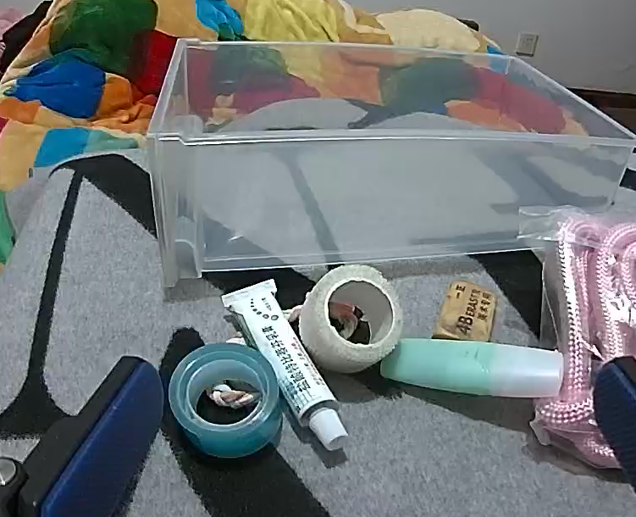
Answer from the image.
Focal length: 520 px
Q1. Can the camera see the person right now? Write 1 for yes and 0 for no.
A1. 0

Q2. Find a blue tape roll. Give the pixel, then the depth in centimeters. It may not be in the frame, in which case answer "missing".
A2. x=227, y=400, 18.7 cm

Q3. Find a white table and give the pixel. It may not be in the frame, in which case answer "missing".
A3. missing

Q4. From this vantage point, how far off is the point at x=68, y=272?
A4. 24.2 cm

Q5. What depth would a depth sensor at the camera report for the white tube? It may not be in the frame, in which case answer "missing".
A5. 19.1 cm

